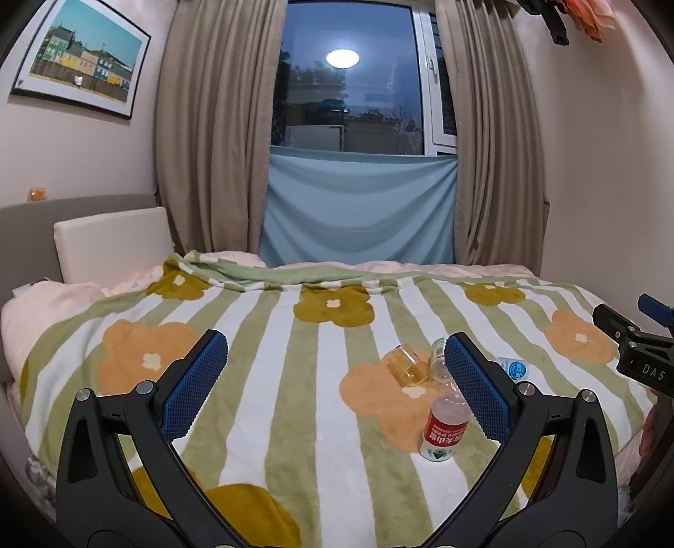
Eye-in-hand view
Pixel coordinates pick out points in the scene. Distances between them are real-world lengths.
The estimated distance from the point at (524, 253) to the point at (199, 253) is 182 centimeters.
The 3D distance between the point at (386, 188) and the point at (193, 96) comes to 132 centimeters.
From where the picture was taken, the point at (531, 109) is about 101 centimeters away.
